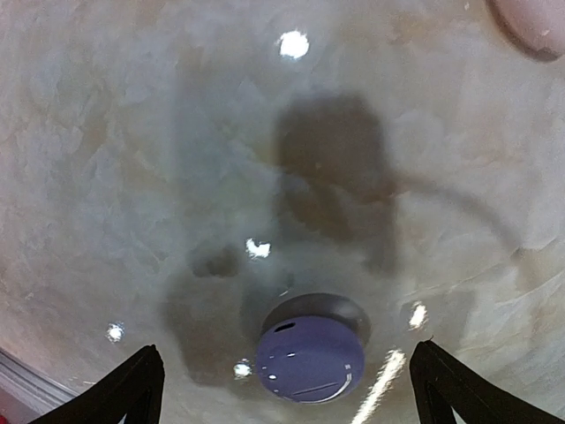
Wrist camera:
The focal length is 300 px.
What depth does the camera see the point at column 340, row 287 at in centimeters? Answer: around 11.8 cm
Give me the depth of the point at column 475, row 186. Use centimeters. Answer: around 9.9 cm
what is distance of the point at column 523, row 164 to the camera
Use centimeters. Answer: around 9.3 cm
The point at column 344, row 186 — depth in centimeters? Answer: around 10.4 cm
Of the point at column 189, row 333 and the point at column 112, row 160, which lies nearer to the camera? Answer: the point at column 112, row 160
How far from the camera would you say the point at column 392, row 332 is in centimeters? Answer: around 12.5 cm
I need the actual distance from the point at column 475, row 186 to the point at column 344, row 186, not the on-screen one. Use centimeters. Answer: around 5.2 cm
Could you tell me how far apart the point at column 392, row 332 and the point at column 112, row 160 really are in centimeters? Answer: around 14.3 cm
